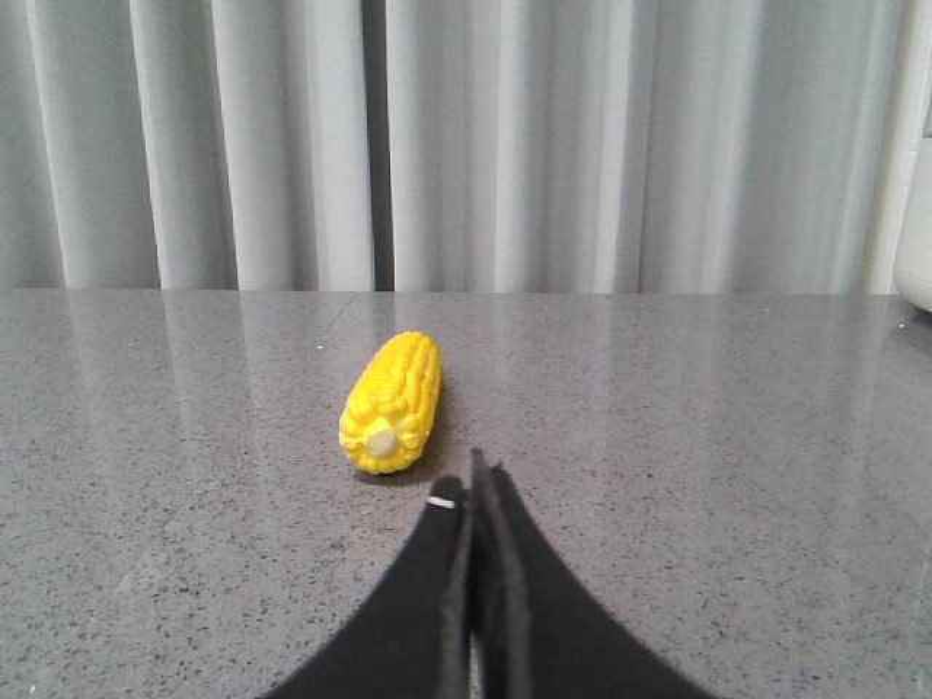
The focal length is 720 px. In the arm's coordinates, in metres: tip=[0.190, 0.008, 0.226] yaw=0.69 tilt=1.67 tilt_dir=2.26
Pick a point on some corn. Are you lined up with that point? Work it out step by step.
Corn: pixel (386, 421)
Where the gripper would land if lowered straight down: below the picture
Gap right in the picture: about -0.048 m
Gap up in the picture: about 0.231 m
Picture right, in the arm's axes = (cos(yaw), sin(yaw)) = (cos(0.69), sin(0.69)) = (0.771, 0.637)
Picture up, in the arm's axes = (-sin(yaw), cos(yaw)) = (-0.637, 0.771)
Move = gap right * picture right + gap up * picture up = -0.048 * (0.771, 0.637) + 0.231 * (-0.637, 0.771) = (-0.184, 0.148) m
Goal = tip + move = (0.190, 0.008) + (-0.184, 0.148) = (0.006, 0.156) m
Distance to move = sqrt((-0.184)^2 + 0.148^2) = 0.236 m
Lined up (within 0.02 m)? 0.236 >= 0.02, so no
